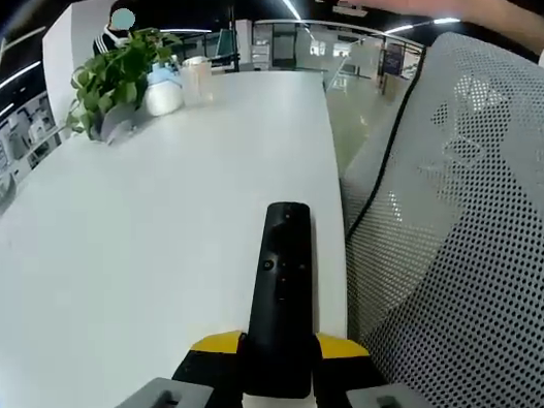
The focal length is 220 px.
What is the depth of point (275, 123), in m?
0.36
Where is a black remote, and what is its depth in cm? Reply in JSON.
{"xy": [277, 344], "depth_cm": 10.5}
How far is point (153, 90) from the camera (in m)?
0.45
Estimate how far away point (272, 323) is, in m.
0.11
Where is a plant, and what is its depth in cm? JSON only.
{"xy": [117, 81], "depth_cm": 35.5}
